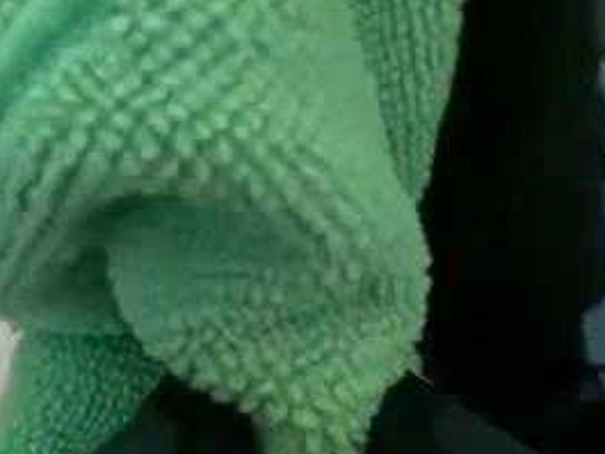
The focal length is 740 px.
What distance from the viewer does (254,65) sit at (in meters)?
0.072

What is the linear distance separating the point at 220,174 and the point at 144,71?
1.2 centimetres

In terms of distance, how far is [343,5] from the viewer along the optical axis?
0.081m

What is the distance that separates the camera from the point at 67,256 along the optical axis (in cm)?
7.6

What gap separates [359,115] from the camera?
3.16 inches

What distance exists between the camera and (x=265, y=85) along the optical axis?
72mm

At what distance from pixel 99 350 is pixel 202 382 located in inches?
0.52

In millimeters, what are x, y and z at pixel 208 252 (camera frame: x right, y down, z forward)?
(-9, 3, 74)

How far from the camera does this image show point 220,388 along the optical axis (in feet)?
0.244

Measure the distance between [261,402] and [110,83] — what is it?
0.034 m

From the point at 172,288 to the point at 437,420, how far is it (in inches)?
1.13

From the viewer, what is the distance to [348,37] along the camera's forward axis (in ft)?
0.268

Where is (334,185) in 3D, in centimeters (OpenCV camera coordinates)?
(0.3, -0.4, 7.4)

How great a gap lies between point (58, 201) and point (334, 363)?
1.24 inches

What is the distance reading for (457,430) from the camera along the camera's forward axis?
0.231ft

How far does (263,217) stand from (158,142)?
0.012 m

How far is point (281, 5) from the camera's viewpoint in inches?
2.89

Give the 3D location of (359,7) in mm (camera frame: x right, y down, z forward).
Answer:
(6, -24, 83)
